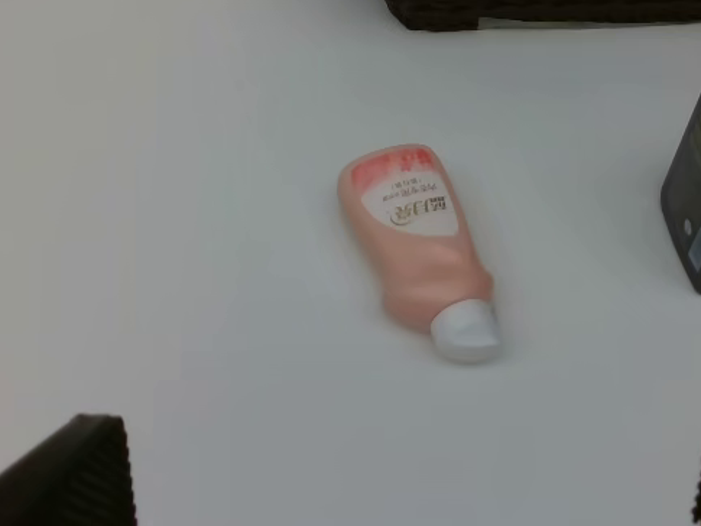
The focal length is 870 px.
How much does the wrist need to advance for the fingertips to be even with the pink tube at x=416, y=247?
10.3 inches along the approach axis.
